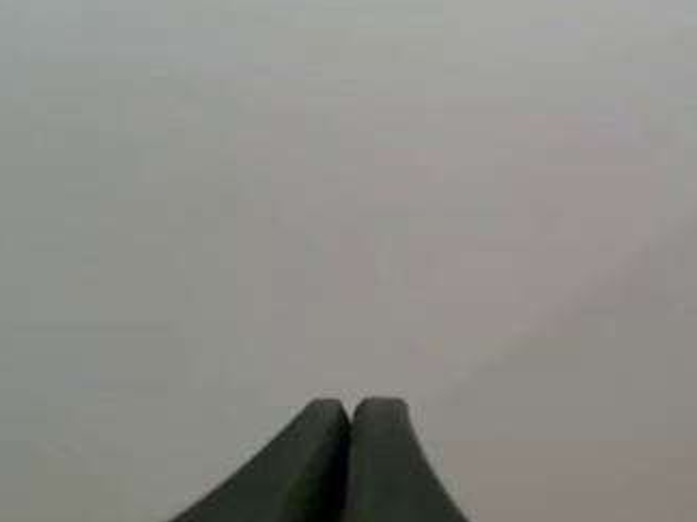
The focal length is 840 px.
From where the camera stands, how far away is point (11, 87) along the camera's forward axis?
42.0cm

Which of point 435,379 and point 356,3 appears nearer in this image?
point 356,3

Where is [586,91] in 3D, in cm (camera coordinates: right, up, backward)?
(12.0, 8.6, -40.9)

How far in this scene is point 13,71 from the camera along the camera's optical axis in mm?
416

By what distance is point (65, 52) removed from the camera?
0.411 meters

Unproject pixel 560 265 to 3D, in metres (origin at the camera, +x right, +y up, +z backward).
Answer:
(0.117, -0.003, -0.451)

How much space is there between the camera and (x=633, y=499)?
0.521m

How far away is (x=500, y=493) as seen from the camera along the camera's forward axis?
20.49 inches

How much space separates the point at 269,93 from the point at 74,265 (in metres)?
0.142

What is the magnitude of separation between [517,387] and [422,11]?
0.735 feet

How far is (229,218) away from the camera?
44.5 cm

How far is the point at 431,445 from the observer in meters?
0.505

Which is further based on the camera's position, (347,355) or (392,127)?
(347,355)

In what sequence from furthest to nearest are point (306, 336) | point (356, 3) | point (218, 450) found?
1. point (218, 450)
2. point (306, 336)
3. point (356, 3)

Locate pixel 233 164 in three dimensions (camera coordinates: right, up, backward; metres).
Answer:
(-0.058, 0.050, -0.433)

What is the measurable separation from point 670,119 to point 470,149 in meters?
0.105

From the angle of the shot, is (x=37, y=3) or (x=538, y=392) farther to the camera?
(x=538, y=392)

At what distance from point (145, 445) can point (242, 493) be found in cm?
44.3

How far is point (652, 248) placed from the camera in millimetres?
444

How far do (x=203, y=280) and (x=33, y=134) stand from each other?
112mm

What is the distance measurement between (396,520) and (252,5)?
353 millimetres

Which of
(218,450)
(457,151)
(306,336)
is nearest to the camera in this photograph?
(457,151)

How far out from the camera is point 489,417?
1.626ft
